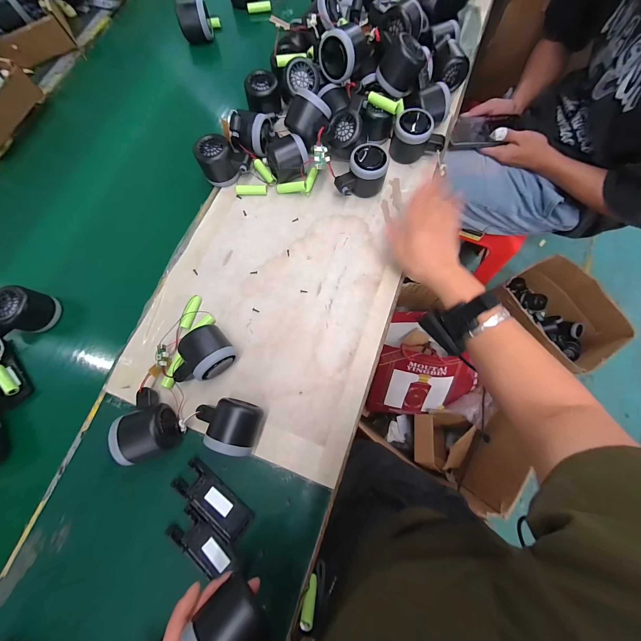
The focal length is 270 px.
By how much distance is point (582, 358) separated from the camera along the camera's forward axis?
99.7 cm

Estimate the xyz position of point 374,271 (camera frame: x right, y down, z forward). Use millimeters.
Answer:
(82, -75, 409)

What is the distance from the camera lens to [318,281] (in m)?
0.408

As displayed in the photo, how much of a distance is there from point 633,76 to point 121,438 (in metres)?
0.871

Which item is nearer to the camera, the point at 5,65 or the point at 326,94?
the point at 326,94

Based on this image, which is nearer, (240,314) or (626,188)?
(240,314)

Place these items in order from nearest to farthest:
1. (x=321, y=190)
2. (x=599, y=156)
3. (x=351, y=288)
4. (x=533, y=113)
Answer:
(x=351, y=288) < (x=321, y=190) < (x=599, y=156) < (x=533, y=113)

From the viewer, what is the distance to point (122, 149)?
1.777 ft

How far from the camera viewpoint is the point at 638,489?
0.160 m

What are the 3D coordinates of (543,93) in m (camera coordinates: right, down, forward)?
(0.493, -0.501, 0.596)

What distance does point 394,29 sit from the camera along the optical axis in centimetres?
41.6

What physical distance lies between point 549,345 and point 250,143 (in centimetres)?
101.0

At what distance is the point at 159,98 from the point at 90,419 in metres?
0.689

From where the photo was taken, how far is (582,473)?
184 millimetres

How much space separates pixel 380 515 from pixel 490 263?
0.780m

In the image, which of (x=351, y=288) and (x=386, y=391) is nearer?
(x=351, y=288)

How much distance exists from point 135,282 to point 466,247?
1268 millimetres

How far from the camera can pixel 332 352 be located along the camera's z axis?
377 millimetres

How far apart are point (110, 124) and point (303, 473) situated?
743 mm

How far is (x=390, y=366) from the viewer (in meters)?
0.733

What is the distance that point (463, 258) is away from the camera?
125.4cm

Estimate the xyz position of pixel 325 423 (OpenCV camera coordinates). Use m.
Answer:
(0.006, 0.135, 0.354)

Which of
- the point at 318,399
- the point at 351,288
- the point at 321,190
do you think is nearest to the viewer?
the point at 318,399
